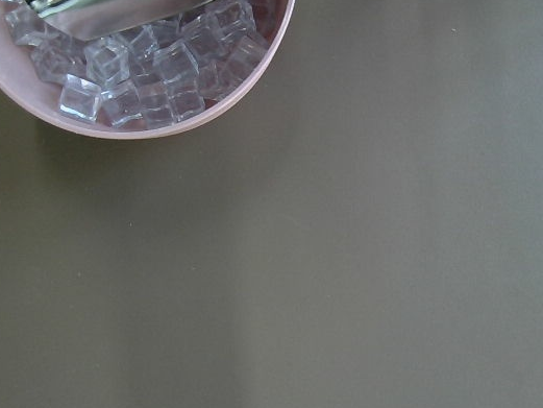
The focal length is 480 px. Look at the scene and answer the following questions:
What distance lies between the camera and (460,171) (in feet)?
1.176

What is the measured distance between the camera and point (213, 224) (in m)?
0.366

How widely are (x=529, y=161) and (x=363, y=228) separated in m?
0.135

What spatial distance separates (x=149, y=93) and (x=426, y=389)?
11.32 inches

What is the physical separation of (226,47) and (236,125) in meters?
0.073

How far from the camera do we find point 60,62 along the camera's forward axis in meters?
0.317

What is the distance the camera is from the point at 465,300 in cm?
35.3

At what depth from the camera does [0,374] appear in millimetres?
368

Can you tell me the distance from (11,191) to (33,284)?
7.3 cm

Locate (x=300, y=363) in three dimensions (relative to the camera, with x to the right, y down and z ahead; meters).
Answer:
(0.022, 0.119, 0.357)

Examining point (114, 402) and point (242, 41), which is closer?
point (242, 41)

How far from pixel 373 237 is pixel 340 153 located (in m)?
0.068

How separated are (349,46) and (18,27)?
22.8 centimetres

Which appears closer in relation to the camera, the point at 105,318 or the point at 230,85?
the point at 230,85

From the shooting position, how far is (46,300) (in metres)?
0.369

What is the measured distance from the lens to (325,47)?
36.9cm

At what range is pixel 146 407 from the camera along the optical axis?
1.184 ft

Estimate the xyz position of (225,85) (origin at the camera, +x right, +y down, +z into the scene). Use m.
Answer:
(-0.029, -0.075, 0.307)

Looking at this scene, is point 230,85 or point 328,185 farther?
point 328,185

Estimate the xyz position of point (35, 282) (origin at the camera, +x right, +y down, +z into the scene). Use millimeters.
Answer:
(-179, 59, 370)

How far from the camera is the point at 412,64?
365 millimetres
